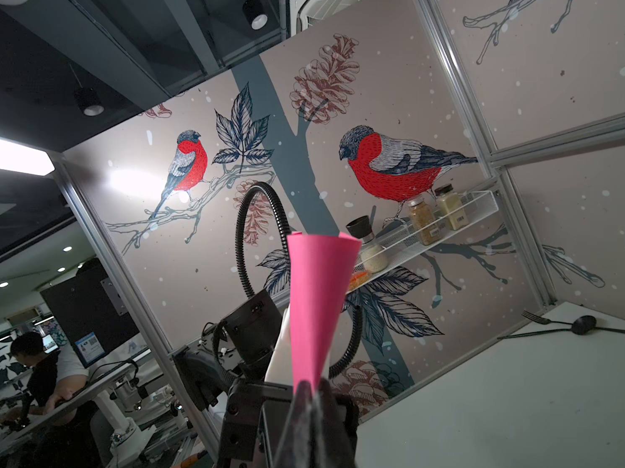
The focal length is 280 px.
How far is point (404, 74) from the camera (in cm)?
77.6
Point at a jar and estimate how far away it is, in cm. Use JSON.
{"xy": [421, 216], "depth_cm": 69.8}
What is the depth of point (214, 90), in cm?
73.6
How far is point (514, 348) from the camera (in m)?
0.715
